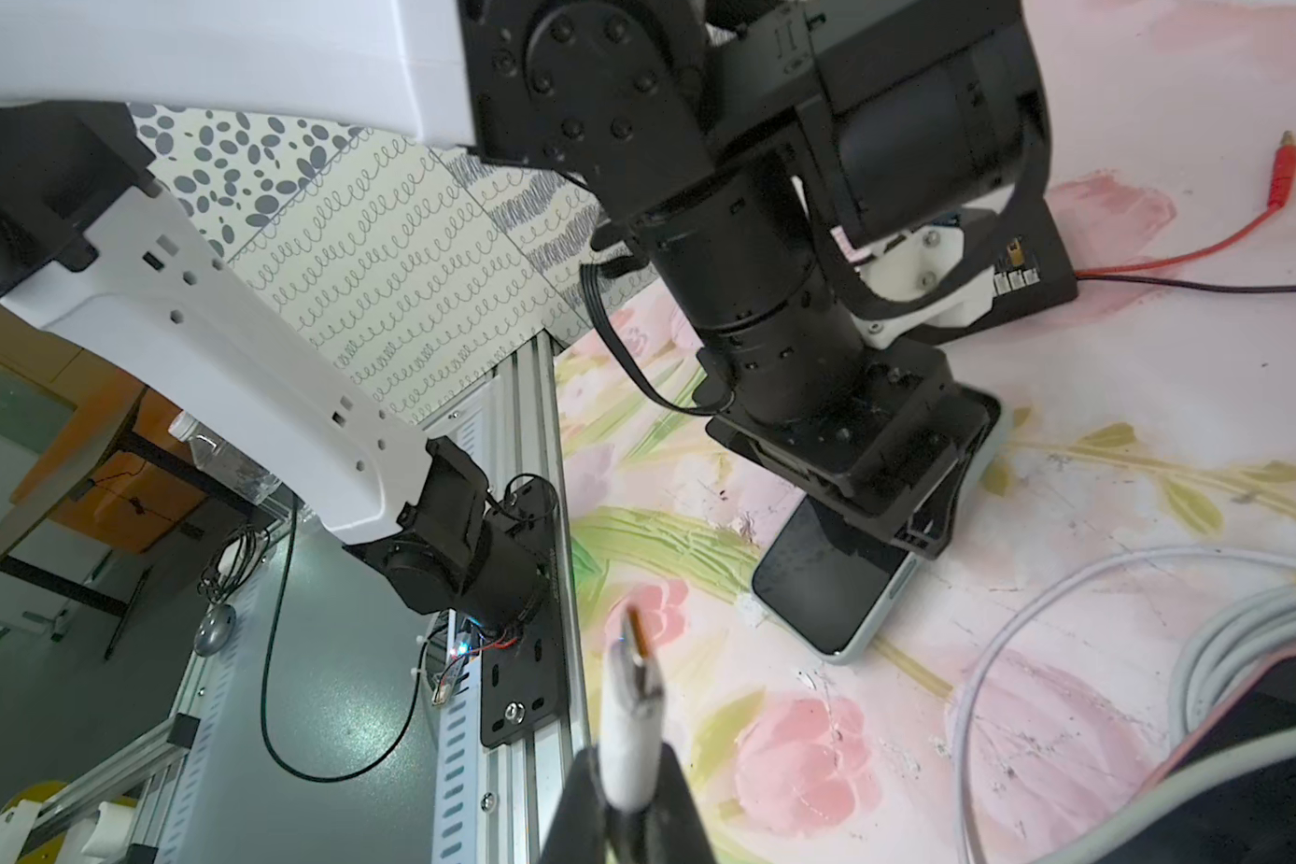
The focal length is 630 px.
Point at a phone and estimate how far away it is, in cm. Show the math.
Position in the image: (827, 578)
Edges: (773, 542), (885, 617)
Size in pixels = sqrt((885 - 773)**2 + (617 - 542)**2) = 135 px
Actual size ~ 7.1 cm
Distance from the camera = focal length * actual size / size in pixels = 630 * 7.1 / 135 = 33.1 cm
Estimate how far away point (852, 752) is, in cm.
29.7
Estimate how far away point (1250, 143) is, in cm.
33.6
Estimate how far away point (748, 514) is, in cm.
40.7
